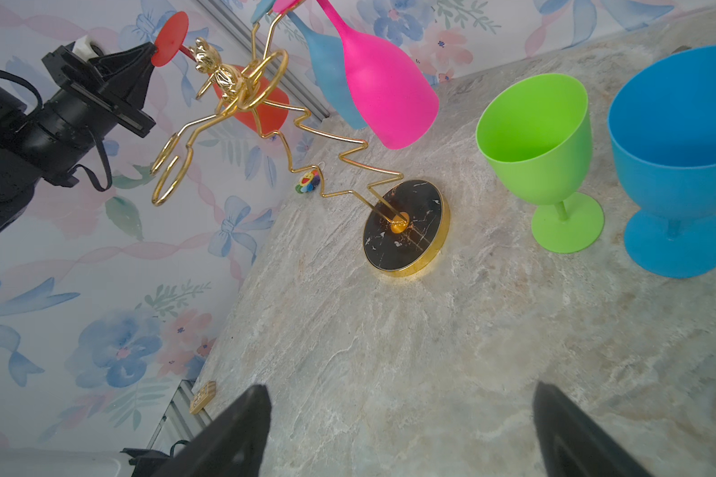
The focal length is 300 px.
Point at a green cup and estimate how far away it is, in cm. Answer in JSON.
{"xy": [534, 136], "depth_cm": 28.6}
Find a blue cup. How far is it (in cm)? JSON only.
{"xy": [705, 114], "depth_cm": 20.6}
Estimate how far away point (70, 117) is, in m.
0.37
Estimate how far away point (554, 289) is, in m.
0.33
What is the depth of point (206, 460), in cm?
6.3
